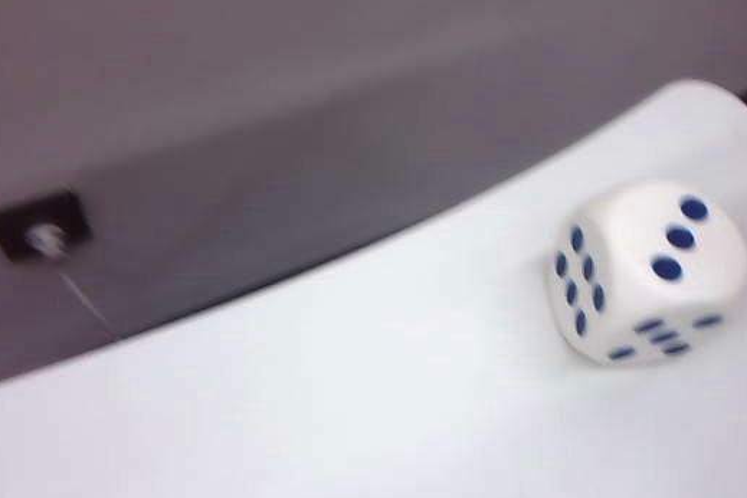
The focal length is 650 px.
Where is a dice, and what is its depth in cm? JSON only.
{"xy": [646, 272], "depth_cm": 32.9}
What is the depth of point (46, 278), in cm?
78.3
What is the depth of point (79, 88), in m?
0.60
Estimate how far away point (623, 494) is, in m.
0.36
